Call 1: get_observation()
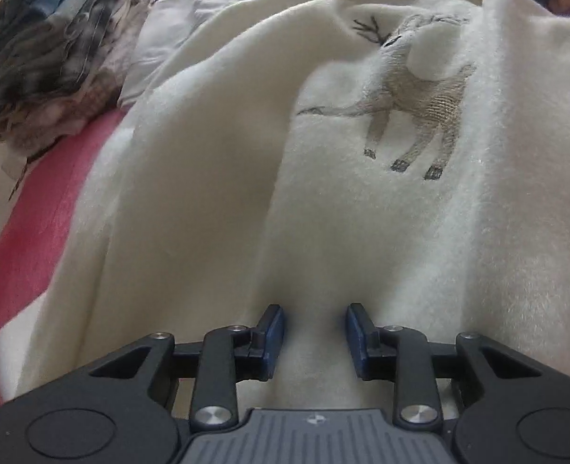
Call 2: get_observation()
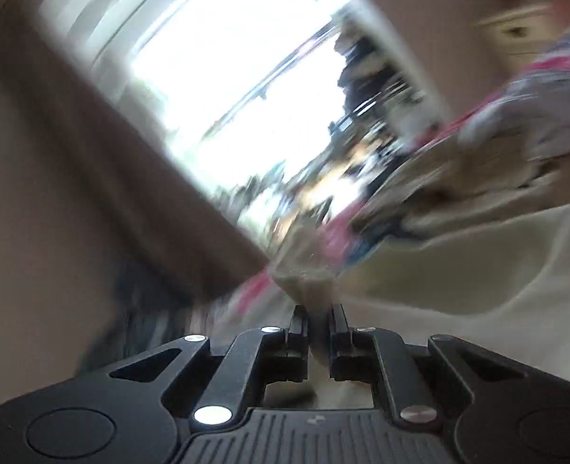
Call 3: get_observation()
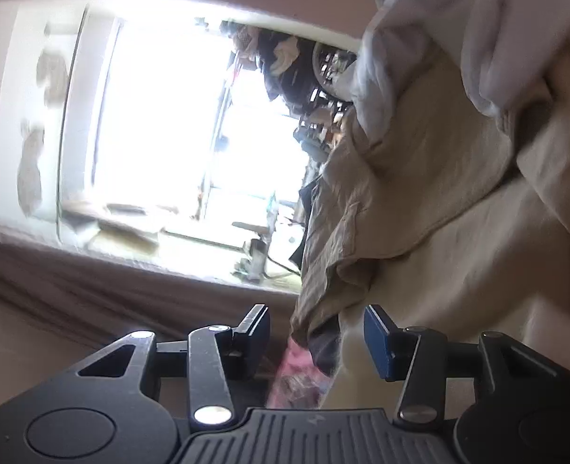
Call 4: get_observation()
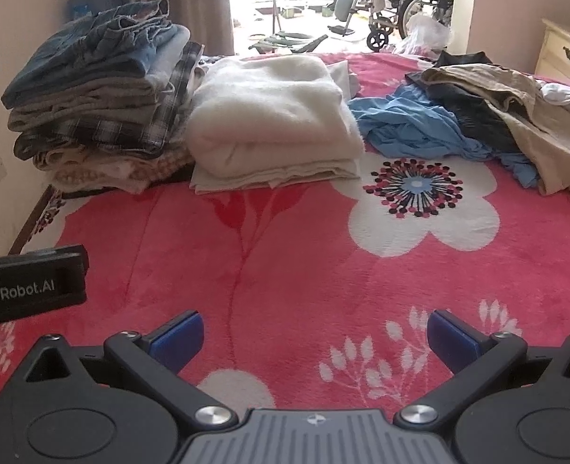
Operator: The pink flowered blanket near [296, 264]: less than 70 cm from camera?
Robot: yep
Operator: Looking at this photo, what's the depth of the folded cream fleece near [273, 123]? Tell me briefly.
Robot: It's roughly 40.8 cm from the lens.
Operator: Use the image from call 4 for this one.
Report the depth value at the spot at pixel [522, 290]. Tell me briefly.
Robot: Close to 32.2 cm.
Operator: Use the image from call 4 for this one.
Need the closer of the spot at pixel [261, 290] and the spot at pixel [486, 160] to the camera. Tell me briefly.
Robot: The spot at pixel [261, 290] is nearer the lens.
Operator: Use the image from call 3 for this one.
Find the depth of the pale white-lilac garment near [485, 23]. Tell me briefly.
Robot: It's roughly 14.2 cm from the lens.
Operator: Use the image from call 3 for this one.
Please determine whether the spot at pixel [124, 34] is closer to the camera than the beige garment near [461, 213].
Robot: nope
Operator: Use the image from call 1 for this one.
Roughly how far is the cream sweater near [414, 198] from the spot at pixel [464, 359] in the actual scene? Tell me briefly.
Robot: Estimated: 8.4 cm.
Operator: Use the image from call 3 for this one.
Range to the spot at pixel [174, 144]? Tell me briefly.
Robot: Somewhere near 301.2 cm.
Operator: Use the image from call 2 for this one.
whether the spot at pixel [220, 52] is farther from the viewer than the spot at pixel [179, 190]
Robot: yep
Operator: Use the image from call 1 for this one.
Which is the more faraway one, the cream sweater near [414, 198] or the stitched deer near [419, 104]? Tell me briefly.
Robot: The stitched deer is farther.
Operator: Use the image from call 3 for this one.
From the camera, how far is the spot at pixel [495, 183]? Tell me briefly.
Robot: I'd estimate 14.5 cm.
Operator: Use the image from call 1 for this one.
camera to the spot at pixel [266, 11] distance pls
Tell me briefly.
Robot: Somewhere near 27.6 cm.
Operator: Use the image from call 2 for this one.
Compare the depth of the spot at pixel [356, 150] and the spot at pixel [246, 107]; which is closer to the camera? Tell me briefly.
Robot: That would be the spot at pixel [356, 150].
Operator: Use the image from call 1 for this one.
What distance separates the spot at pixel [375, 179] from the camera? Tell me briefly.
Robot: Roughly 15.6 cm from the viewpoint.
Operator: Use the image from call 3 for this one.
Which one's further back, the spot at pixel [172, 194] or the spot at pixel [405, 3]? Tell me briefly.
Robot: That would be the spot at pixel [172, 194].
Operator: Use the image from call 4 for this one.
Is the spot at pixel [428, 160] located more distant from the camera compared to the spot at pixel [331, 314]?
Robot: yep
